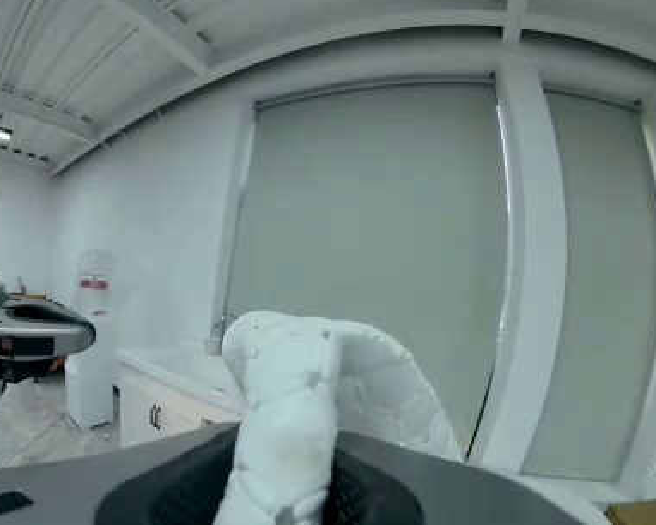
Input: How far away from the viewer does the spot at pixel (450, 361) sit? A rough figure will do.
Output: Close to 1.2 meters.
Input: Give me the range from the camera to the spot at pixel (474, 275). A rough figure will do.
Output: About 1.2 meters from the camera.
Input: Who's farther from the camera here, the spot at pixel (136, 165) or the spot at pixel (303, 122)?
Output: The spot at pixel (136, 165), I'd say.
Input: what is distance of the spot at pixel (194, 174) to the camera
A rough figure will do.
Output: I'd say 1.6 meters.
